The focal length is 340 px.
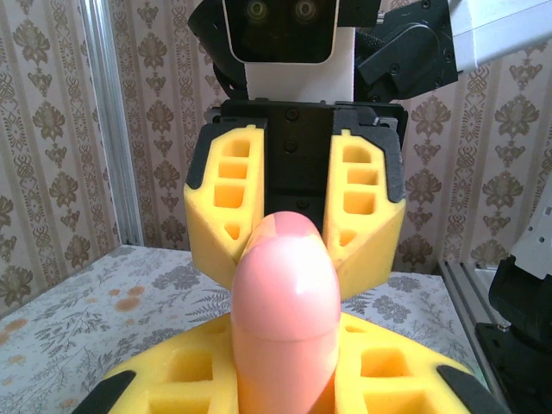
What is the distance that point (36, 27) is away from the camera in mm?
599

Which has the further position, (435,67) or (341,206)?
(435,67)

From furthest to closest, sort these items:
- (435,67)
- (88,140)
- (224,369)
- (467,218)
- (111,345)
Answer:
(88,140), (467,218), (111,345), (435,67), (224,369)

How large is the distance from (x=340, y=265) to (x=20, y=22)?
2.434 ft

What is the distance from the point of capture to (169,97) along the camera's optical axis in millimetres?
731

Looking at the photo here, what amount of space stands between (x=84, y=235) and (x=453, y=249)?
782 mm

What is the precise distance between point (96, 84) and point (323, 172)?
0.75 metres

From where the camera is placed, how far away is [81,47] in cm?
69.3

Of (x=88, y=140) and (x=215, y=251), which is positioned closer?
(x=215, y=251)

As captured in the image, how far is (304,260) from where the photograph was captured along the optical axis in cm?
6.1

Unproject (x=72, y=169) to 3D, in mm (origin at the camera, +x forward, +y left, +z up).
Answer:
(691, 429, 79)

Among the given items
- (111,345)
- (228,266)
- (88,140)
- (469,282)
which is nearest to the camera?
(228,266)

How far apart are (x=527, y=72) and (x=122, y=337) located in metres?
0.77

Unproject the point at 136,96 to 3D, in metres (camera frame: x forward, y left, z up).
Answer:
(0.751, 0.320, 0.250)

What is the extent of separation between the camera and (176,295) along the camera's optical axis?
59.0cm

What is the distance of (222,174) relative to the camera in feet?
0.41

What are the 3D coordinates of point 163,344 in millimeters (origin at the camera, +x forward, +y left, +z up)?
(71, 24, -29)

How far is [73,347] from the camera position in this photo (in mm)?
467

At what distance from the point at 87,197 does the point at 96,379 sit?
1.467 feet

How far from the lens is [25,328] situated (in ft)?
1.67

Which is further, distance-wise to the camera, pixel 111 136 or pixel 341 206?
pixel 111 136

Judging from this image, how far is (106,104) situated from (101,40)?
5.20 inches

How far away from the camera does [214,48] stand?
20.7 cm
